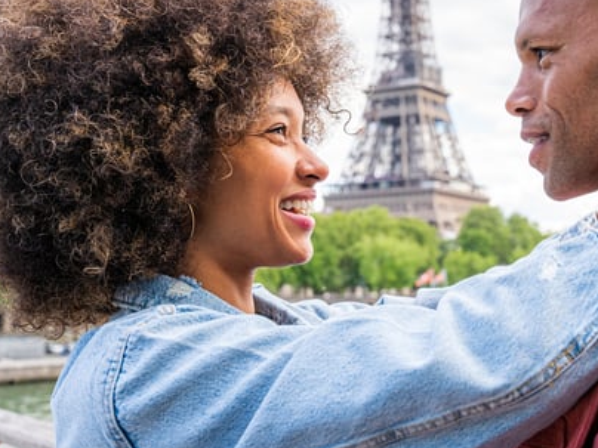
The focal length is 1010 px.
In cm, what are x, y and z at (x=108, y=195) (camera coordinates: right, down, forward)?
(-29, -4, 160)

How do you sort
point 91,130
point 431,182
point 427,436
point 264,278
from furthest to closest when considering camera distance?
point 431,182
point 264,278
point 91,130
point 427,436

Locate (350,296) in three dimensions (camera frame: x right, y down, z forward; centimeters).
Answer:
(287, 403, 5656)

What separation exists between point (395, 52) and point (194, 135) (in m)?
60.5

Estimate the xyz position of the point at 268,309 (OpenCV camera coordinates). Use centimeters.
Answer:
(-5, 15, 185)

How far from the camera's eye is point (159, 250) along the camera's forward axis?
1.63 meters

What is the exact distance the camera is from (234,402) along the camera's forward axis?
4.12 feet

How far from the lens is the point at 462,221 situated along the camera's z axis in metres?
62.2

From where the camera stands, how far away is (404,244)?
170ft

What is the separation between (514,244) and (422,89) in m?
10.7

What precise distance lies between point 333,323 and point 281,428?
0.45 ft

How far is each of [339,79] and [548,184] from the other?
69 centimetres

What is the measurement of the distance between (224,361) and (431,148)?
60035 millimetres

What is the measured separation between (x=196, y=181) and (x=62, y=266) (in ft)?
0.87

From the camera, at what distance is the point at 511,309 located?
1126mm

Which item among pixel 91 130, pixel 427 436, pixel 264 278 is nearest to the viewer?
pixel 427 436

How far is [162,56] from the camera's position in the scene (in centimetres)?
160

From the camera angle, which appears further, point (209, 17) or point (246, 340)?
point (209, 17)

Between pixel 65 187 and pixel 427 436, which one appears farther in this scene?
pixel 65 187

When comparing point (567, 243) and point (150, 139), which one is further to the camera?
point (150, 139)

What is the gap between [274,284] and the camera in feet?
166

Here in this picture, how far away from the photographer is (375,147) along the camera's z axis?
200 feet

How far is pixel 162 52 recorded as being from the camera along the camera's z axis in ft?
5.29
